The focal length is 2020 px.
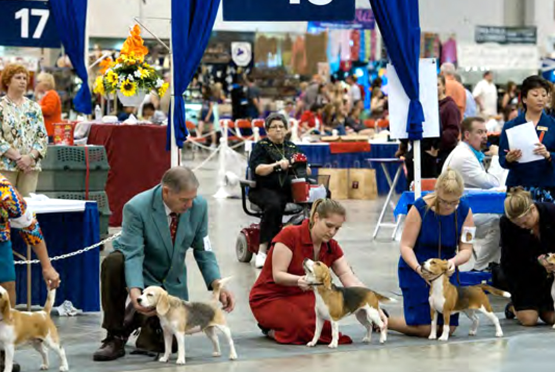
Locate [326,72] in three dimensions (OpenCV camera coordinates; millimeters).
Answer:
(929, -2153, 38361)

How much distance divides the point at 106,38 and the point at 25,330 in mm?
24194

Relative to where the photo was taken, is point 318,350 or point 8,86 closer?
point 318,350

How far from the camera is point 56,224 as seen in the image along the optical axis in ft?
37.5

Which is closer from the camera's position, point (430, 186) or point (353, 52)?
point (430, 186)

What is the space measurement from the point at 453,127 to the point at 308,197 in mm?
2141

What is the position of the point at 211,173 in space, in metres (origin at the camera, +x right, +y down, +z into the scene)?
(-1.01, -0.19, 31.07)

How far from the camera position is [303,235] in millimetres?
10035

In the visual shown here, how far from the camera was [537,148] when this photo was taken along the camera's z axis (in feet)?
39.1

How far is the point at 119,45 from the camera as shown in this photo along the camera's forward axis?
3277cm

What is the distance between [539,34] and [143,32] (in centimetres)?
1263

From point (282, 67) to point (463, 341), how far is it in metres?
28.4

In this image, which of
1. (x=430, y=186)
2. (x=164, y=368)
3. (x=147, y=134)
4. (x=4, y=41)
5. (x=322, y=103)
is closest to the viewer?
(x=164, y=368)

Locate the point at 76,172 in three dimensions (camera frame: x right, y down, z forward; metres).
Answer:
(-1.54, -0.10, 15.48)

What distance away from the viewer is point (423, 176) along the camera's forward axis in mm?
17164

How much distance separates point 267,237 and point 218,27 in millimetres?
23155

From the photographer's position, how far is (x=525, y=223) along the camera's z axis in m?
10.6

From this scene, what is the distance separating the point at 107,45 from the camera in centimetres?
3282

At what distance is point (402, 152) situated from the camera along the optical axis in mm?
16374

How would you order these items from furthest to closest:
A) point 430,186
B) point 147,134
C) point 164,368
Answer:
1. point 147,134
2. point 430,186
3. point 164,368

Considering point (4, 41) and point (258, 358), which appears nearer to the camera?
point (258, 358)

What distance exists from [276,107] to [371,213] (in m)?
15.1

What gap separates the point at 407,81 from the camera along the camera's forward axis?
13103 mm
